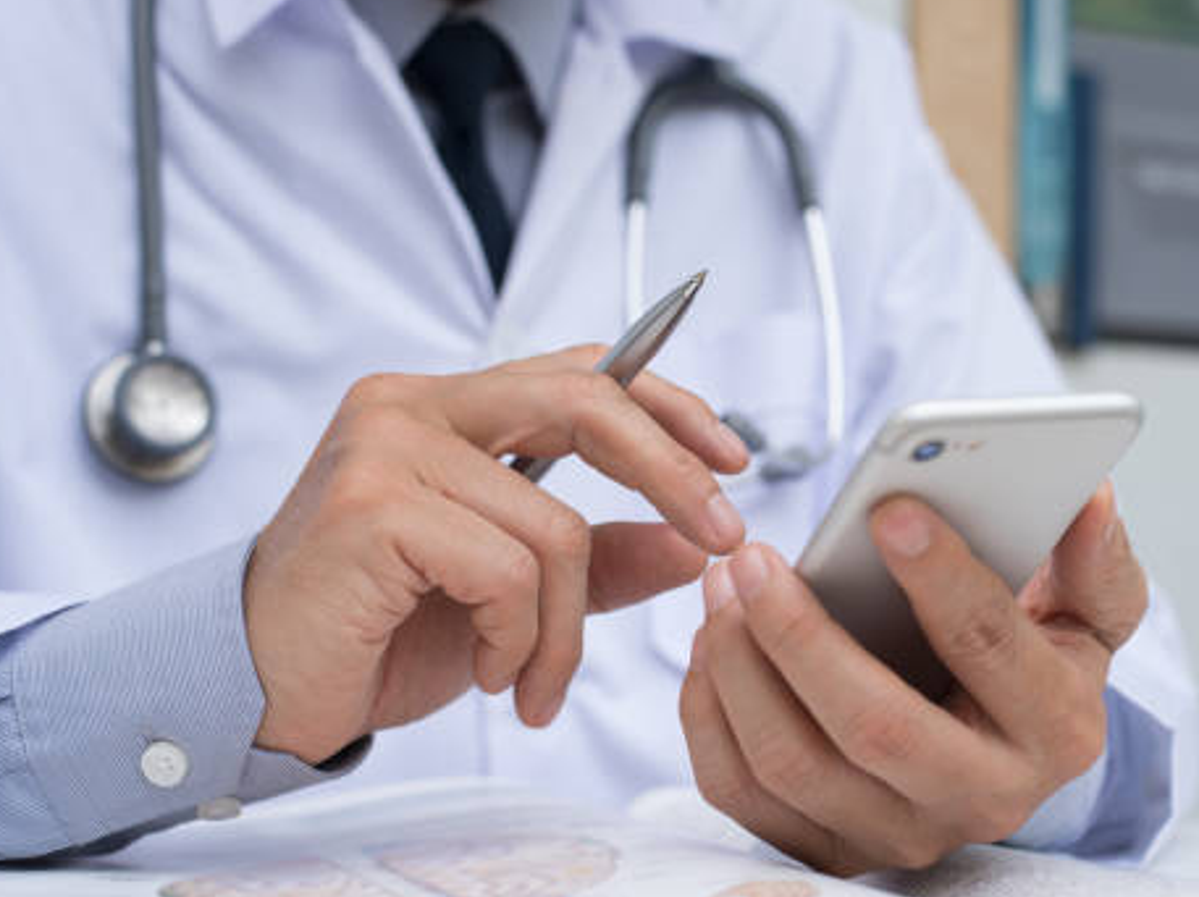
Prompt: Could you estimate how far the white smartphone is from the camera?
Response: 27.3 inches

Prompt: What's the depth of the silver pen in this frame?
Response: 29.1 inches

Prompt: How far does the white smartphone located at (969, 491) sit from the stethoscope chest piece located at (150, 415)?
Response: 15.3 inches

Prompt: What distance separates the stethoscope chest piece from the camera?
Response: 37.1 inches

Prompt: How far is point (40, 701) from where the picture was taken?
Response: 30.9 inches

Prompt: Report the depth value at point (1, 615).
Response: 32.8 inches

